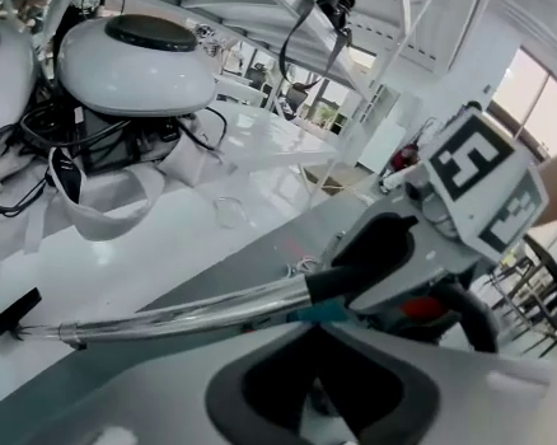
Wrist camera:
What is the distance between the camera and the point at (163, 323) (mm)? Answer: approx. 195 millimetres
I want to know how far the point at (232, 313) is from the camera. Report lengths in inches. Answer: approx. 7.3 inches
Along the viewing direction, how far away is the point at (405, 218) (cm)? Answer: approx. 15.5 centimetres
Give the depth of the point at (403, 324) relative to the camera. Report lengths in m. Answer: approx. 0.214 metres
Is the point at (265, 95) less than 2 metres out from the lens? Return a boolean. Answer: true
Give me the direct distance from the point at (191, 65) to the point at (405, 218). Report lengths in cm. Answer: approx. 40.2 centimetres
